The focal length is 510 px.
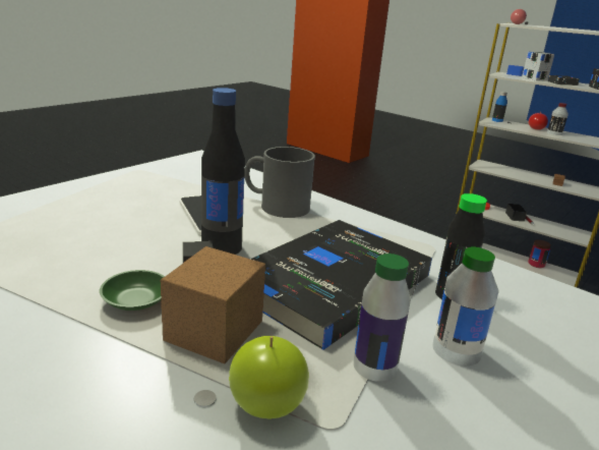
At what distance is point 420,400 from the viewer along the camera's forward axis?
0.511 meters

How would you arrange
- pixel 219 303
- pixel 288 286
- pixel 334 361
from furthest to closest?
pixel 288 286
pixel 334 361
pixel 219 303

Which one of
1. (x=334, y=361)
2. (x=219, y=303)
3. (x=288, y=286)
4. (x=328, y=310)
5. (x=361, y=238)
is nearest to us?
(x=219, y=303)

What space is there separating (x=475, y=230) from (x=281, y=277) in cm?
24.3

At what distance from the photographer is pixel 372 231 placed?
0.848m

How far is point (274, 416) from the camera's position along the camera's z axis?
17.76 inches

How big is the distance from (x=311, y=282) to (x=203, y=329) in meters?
0.162

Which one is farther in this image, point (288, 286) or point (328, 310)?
point (288, 286)

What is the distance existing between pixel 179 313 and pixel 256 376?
13.1 centimetres

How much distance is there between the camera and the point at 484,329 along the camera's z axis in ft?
1.798

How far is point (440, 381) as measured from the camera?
0.538 meters

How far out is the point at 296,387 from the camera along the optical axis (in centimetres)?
44.6

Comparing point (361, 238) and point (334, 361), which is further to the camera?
point (361, 238)

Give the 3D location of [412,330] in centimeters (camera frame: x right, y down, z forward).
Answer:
(13.3, 12.4, 61.4)

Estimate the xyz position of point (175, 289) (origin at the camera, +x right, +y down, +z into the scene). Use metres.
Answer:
(-0.126, 0.066, 0.519)

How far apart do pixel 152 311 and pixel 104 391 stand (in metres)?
0.130

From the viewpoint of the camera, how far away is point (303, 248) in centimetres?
71.2

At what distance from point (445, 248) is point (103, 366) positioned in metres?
0.425

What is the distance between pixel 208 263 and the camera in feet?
1.835

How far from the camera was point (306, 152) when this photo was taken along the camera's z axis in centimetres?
89.4

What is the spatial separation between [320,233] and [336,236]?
0.076ft

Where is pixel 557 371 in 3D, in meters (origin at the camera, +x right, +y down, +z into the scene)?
(0.278, 0.157, 0.569)
